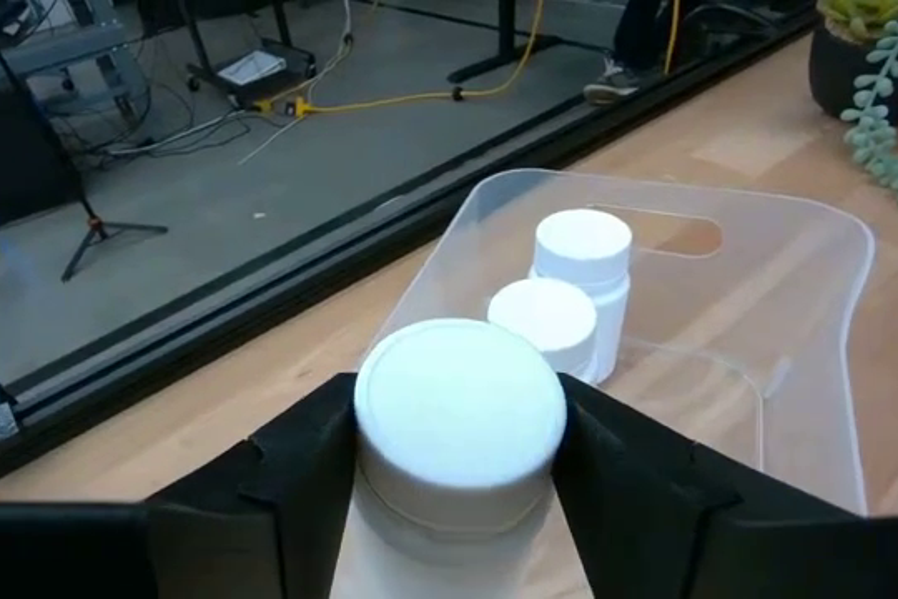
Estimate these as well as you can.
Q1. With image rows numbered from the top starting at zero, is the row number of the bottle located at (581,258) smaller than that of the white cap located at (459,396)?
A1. yes

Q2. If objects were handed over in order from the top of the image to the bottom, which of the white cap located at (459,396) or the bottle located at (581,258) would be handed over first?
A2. the bottle

